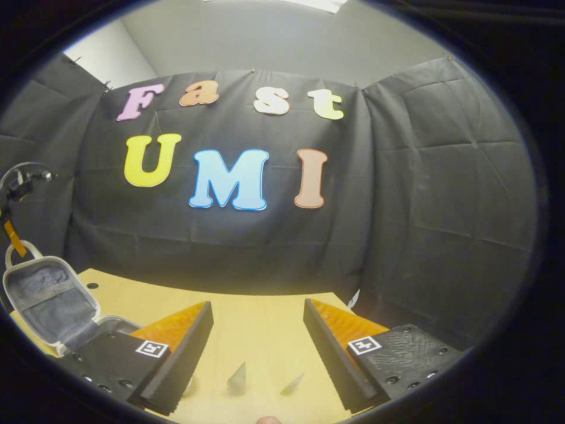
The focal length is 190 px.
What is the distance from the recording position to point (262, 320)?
518 mm

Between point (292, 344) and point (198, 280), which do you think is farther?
point (198, 280)

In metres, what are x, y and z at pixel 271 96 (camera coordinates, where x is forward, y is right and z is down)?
(0.835, -0.035, -0.707)

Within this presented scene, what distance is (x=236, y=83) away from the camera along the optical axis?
0.80m

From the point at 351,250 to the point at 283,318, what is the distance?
51.4cm

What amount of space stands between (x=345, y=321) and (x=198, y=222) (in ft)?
2.56

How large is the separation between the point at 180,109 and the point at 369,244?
1247 millimetres

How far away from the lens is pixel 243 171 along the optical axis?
0.80m

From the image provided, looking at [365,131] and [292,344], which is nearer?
[292,344]

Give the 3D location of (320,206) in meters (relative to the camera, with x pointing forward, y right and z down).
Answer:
(0.868, 0.178, -0.030)

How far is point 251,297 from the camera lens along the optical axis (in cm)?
65.5

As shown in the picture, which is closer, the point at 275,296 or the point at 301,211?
the point at 275,296

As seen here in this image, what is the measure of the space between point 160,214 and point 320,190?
0.75 metres

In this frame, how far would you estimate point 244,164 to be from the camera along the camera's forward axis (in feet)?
2.63

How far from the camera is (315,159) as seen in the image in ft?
2.82

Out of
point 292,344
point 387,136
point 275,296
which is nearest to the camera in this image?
point 292,344

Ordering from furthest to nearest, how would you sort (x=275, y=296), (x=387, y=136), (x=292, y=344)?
(x=387, y=136), (x=275, y=296), (x=292, y=344)

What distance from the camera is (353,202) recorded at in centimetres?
88.2

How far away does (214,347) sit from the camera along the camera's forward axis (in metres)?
0.35

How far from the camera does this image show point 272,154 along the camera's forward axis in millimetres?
826

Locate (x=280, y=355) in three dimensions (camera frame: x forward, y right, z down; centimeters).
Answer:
(35.5, 1.2, 42.6)

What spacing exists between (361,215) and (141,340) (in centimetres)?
95.7

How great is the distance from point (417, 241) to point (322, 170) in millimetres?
575
